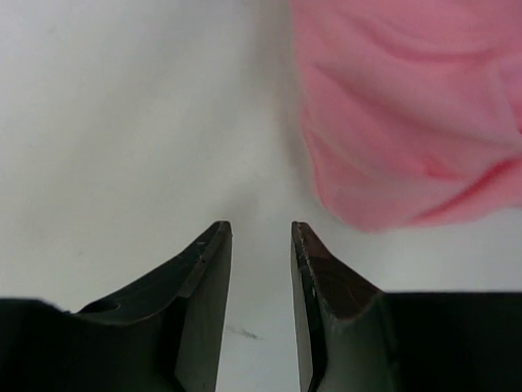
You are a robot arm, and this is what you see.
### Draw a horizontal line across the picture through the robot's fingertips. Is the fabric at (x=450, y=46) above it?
yes

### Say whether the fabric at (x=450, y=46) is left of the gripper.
no

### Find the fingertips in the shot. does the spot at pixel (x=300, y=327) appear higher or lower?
lower

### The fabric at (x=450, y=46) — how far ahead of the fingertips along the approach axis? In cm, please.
4.2 cm

